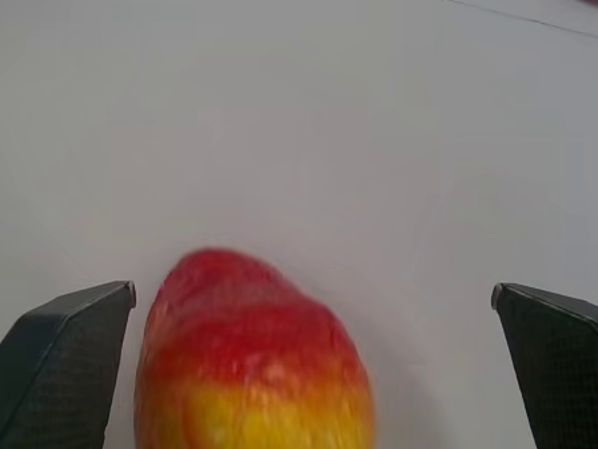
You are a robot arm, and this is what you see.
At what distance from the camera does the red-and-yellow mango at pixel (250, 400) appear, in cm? 8.9 cm
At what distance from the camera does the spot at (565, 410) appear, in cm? 7.8 cm
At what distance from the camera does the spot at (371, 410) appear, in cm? 10.7 cm
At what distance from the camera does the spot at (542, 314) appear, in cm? 8.6 cm
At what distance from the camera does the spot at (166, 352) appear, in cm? 9.8 cm
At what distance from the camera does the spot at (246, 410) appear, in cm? 8.8 cm
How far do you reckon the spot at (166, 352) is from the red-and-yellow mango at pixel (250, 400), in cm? 2.0 cm
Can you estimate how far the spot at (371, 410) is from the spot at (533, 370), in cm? 3.4 cm
